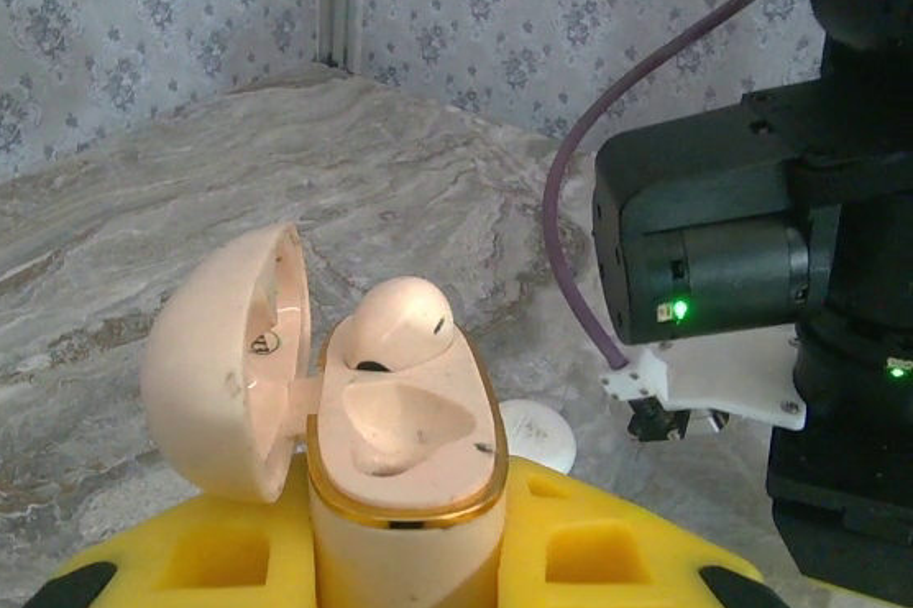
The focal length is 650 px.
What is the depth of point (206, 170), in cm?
55.2
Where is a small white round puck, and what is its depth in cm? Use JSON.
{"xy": [539, 432], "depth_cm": 32.4}
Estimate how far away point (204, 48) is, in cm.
67.3
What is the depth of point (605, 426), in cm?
35.9
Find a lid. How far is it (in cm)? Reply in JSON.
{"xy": [229, 391], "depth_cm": 5.8}
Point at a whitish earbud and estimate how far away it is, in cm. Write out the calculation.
Pixel: (404, 321)
Edges: (352, 324), (454, 324)
Apparent size = 454 - 352 = 102 px
Physical size ≈ 1.4 cm
Distance = focal length · physical size / apparent size = 650 · 1.4 / 102 = 8.9 cm
